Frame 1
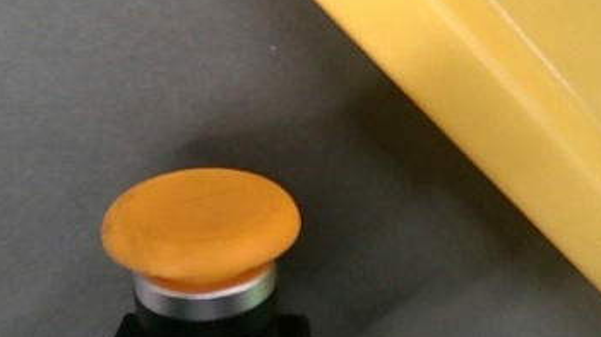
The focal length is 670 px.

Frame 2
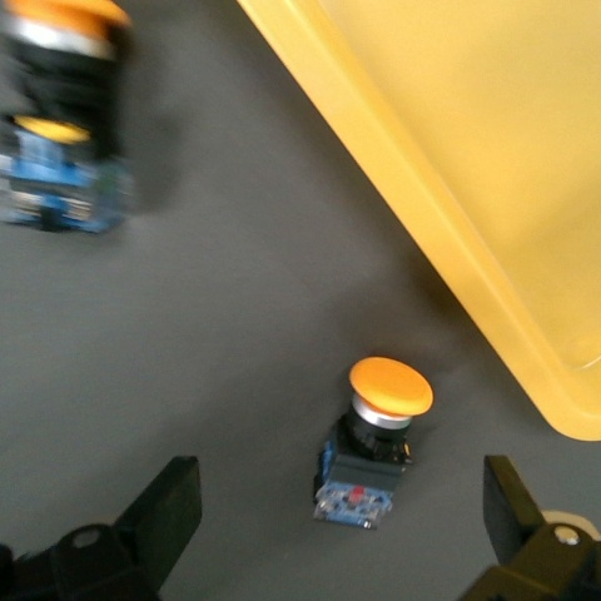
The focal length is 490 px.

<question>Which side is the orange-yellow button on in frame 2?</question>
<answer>right</answer>
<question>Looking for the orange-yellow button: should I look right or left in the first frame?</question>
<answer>left</answer>
